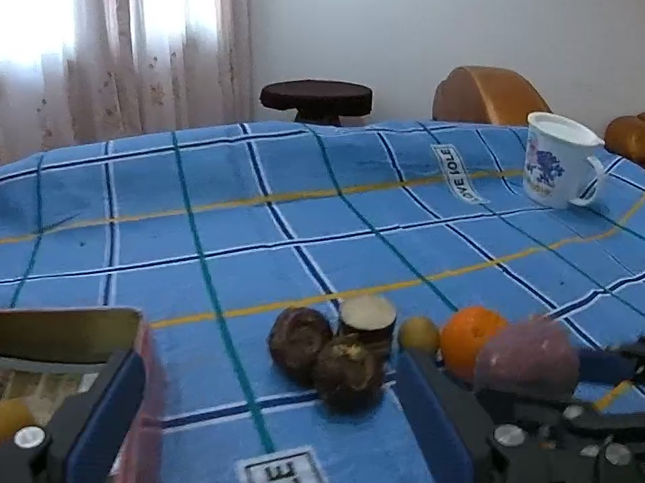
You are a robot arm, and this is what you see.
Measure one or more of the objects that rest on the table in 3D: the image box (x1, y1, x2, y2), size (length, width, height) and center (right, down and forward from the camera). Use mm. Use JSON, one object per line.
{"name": "dark brown mushroom", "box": [314, 335, 384, 413], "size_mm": [33, 29, 30], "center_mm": [15, 71, 202]}

